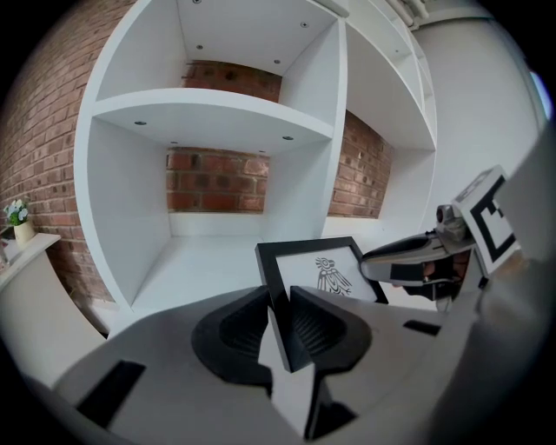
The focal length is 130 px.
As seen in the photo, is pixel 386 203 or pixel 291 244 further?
pixel 386 203

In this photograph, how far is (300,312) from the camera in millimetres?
89

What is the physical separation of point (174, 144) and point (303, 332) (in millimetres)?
371

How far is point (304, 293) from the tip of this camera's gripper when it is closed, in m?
0.022

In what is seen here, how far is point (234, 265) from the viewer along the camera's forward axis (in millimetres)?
252

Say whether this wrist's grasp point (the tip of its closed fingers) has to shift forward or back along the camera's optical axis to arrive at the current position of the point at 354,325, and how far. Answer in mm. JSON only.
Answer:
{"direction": "back", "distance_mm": 64}

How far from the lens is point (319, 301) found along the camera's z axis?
0.075 meters

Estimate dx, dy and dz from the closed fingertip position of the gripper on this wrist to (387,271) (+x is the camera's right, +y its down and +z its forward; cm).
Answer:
(11.1, 0.1, 0.3)

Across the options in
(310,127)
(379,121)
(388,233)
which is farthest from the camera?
(388,233)

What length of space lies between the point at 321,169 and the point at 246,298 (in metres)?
0.156

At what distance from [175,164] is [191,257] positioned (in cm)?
28.4

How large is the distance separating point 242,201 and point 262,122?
336 mm

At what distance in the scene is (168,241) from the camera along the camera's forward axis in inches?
10.80

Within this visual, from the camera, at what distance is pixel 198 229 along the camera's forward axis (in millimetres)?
325

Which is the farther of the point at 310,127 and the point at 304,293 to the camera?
the point at 310,127

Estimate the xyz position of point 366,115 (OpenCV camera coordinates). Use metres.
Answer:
(0.343, -0.416, 0.372)

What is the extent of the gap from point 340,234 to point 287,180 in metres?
0.433

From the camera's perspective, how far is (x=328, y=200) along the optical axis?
15.7 cm

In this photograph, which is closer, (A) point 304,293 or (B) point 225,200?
(A) point 304,293

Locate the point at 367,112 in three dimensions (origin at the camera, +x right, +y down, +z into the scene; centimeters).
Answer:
(33.7, -41.0, 35.0)

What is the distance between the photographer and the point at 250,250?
0.311 m

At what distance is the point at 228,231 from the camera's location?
360mm

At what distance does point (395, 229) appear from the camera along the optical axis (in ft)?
1.930

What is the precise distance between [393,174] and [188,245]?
3.223 ft

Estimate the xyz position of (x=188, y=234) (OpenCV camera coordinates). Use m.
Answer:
(-0.247, 0.035, 0.317)

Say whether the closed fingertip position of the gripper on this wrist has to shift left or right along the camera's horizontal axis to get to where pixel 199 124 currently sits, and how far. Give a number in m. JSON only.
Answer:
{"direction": "left", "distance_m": 0.104}

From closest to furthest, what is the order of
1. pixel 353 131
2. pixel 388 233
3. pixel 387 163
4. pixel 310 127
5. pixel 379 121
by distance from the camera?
pixel 310 127
pixel 379 121
pixel 353 131
pixel 388 233
pixel 387 163
